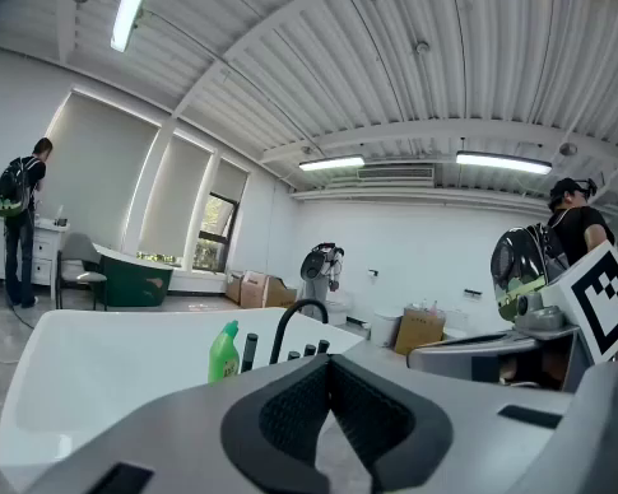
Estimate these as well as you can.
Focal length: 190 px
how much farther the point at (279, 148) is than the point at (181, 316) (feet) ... 7.7
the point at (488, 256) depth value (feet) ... 7.7
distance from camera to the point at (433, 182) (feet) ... 8.5
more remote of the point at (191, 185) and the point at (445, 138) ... point at (191, 185)
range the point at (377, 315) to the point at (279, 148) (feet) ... 10.4
